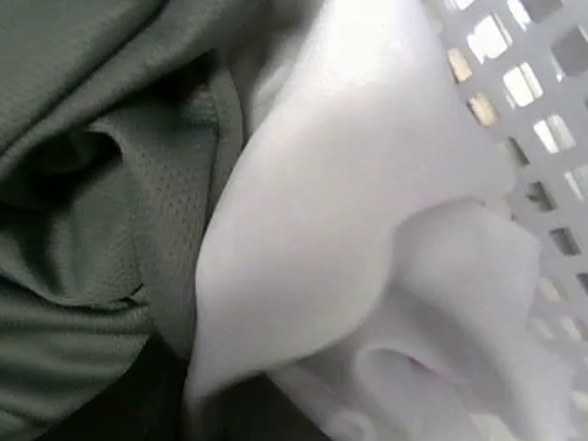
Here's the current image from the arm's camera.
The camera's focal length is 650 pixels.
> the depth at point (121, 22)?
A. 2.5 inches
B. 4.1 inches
B
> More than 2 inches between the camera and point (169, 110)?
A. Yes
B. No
A
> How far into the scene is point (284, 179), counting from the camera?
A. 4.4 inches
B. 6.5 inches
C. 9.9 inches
A
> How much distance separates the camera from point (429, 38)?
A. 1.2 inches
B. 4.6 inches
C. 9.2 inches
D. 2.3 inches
B
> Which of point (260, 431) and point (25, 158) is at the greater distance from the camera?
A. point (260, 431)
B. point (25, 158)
B
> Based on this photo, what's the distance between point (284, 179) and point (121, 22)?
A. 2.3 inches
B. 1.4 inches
B
